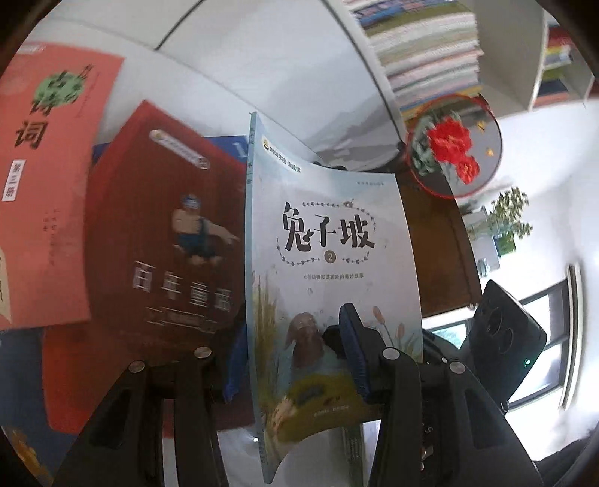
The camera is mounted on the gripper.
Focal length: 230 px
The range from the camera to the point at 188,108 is 17.4 centimeters.
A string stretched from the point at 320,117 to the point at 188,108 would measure 25.2 centimeters.
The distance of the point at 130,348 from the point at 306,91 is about 37.1 centimeters.
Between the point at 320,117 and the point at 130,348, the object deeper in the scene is the point at 320,117.
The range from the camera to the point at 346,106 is 33.2 centimeters.
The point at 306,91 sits 29.1 centimeters from the camera.
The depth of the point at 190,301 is 12.9 centimeters.
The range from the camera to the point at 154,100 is 14.0 centimeters.
